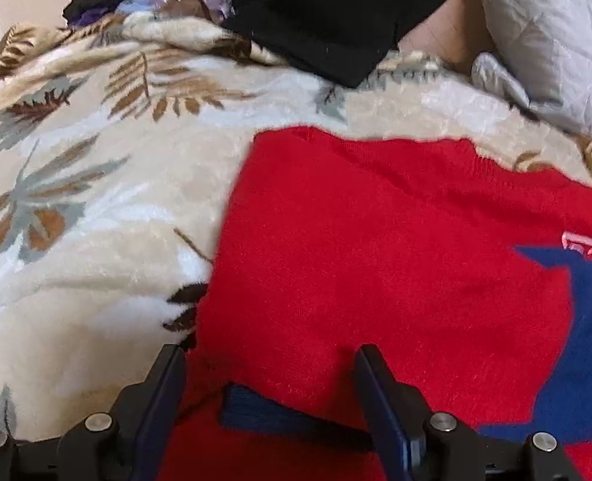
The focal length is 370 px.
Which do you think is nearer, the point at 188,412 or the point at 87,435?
the point at 87,435

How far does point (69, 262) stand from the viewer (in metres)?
0.166

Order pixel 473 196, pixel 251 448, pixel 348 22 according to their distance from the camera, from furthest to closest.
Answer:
pixel 348 22
pixel 473 196
pixel 251 448

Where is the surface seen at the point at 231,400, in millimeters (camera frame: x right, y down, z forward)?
(-24, 60, 127)

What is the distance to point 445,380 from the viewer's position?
119mm

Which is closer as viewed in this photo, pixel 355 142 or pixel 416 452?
pixel 416 452

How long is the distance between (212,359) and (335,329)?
4.9 centimetres

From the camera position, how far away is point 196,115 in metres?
0.277

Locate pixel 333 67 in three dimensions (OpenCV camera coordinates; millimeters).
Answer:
(41, -175, 340)

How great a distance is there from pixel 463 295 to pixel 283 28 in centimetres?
34.3

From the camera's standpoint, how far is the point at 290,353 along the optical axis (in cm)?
12.7

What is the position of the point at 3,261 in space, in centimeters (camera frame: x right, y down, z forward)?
(-18.3, 1.1, 17.5)

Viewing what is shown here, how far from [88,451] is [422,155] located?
23.9cm

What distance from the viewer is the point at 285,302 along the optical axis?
0.458 feet

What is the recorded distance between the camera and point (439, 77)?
0.369 m

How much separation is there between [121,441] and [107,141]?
0.817 ft

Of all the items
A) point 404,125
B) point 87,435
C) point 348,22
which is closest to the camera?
point 87,435

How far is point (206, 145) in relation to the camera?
25.1 centimetres

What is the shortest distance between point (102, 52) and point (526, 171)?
464mm

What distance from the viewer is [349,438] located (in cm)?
12.0

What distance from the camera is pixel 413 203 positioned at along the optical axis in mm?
182

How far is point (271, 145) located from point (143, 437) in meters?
0.185

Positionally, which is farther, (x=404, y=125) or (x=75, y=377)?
(x=404, y=125)
